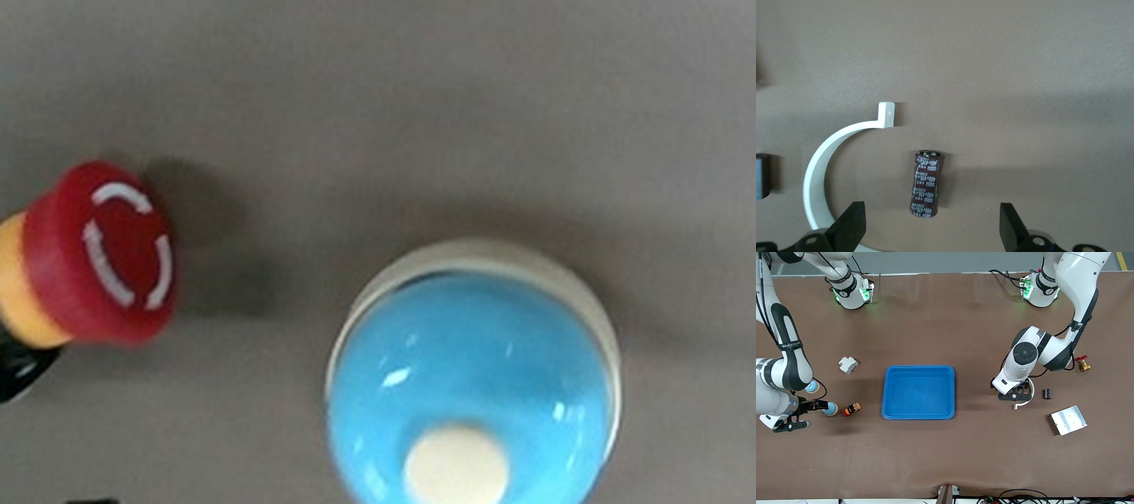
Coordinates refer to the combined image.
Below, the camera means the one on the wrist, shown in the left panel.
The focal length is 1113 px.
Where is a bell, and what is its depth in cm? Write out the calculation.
Location: (474, 399)
Edge pixels: (325, 399), (619, 399)
Size in pixels = 619 - 325 = 294 px
True size: about 6.1 cm
Distance = focal length * true size / size in pixels = 1113 * 6.1 / 294 = 23.1 cm
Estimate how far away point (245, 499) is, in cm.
26.1
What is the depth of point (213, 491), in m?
0.261
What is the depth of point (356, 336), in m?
0.227
